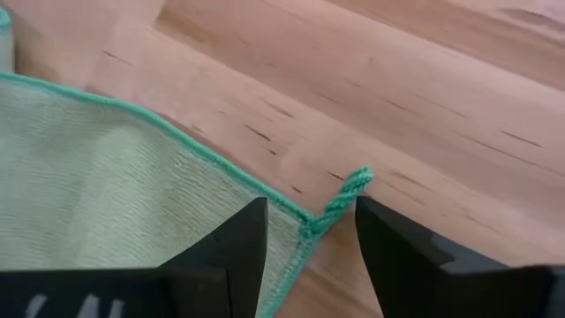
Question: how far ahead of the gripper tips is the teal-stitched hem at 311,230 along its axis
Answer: 0.3 in

